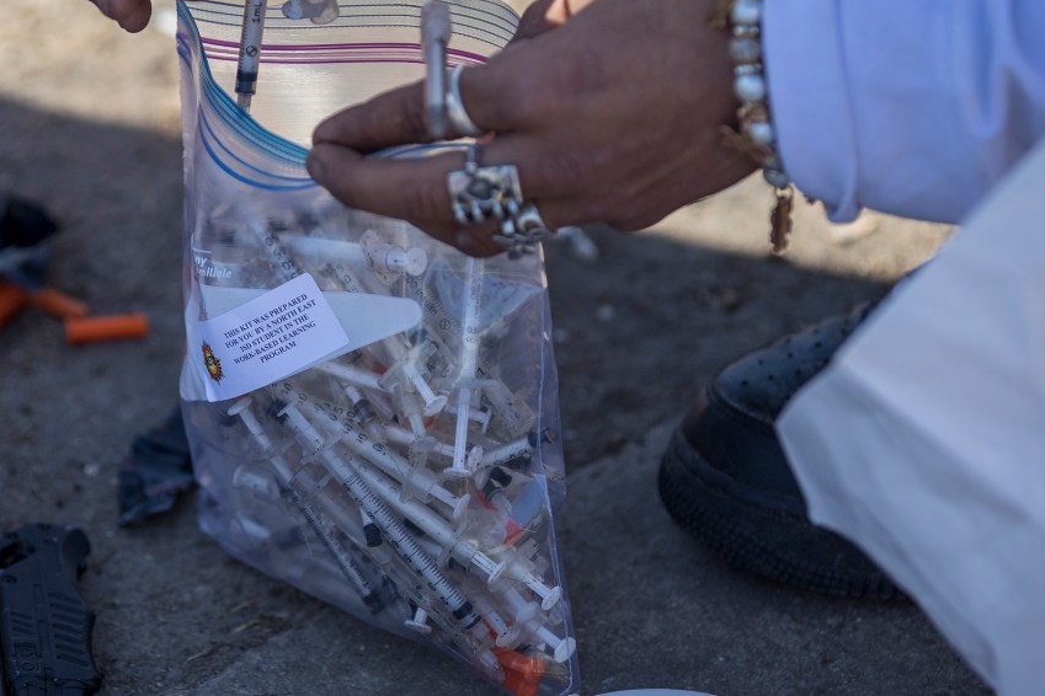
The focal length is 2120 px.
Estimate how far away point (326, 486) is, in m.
0.744
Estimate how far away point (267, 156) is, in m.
0.718
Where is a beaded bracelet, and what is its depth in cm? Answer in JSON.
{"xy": [755, 83], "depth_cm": 62.6}
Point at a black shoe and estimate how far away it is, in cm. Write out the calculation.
Location: (757, 472)
Edge pixels: (742, 359), (784, 581)
Apparent span = √((784 - 742)² + (581 - 359)²) = 226 px
Real span ≈ 8.4 cm
Distance = focal length × real span / apparent span = 2120 × 8.4 / 226 = 78.8 cm
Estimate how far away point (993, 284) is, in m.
0.567
